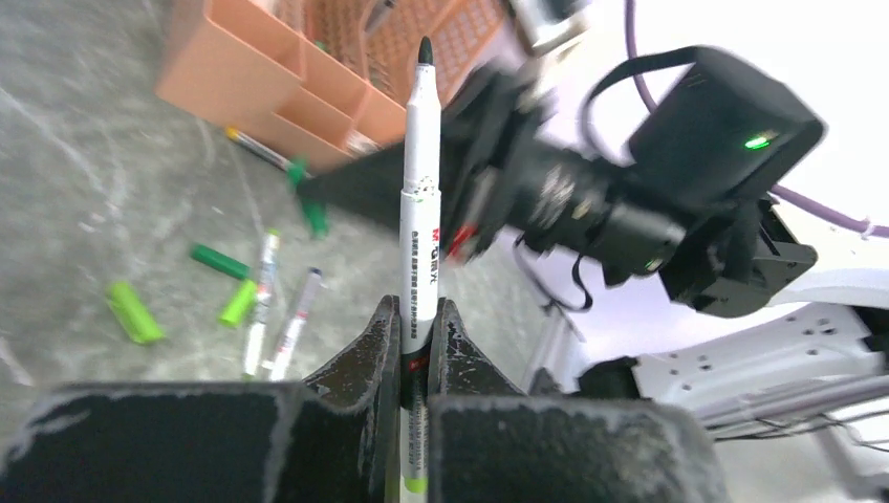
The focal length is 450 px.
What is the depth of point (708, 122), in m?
0.204
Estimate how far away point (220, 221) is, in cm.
35.9
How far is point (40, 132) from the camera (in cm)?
28.7
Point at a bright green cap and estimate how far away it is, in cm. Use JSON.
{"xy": [143, 330], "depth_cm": 26.9}
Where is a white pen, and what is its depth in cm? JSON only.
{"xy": [420, 196], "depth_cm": 10.8}
